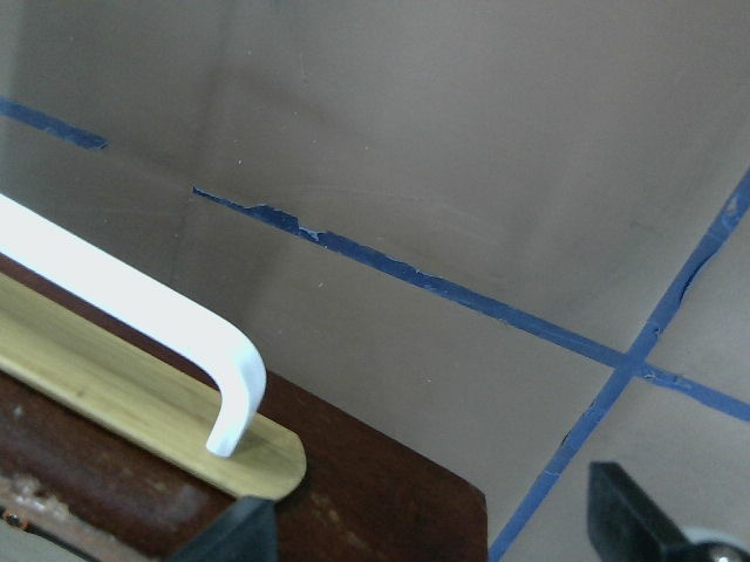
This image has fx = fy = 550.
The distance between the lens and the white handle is 14cm.
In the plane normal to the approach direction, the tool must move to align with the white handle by 10cm to the left and 7cm up.
